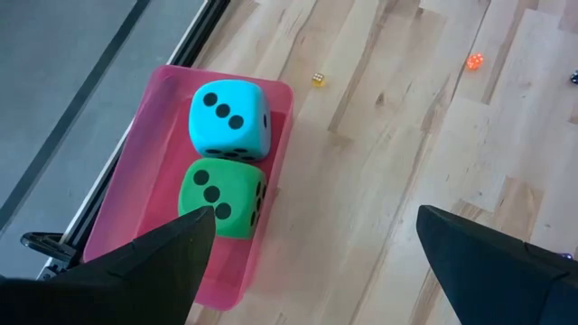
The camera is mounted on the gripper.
(1) Quick one: depth of the green die at (224, 195) in cm? Round it. Number only.
Solution: 30
(2) Camera distance of point (185, 78) in cm? Round it. Number only.
Solution: 38
(3) how far between the teal die at (228, 118) and the green die at (224, 195)
(Unit: cm) Round it. Number only.
Solution: 8
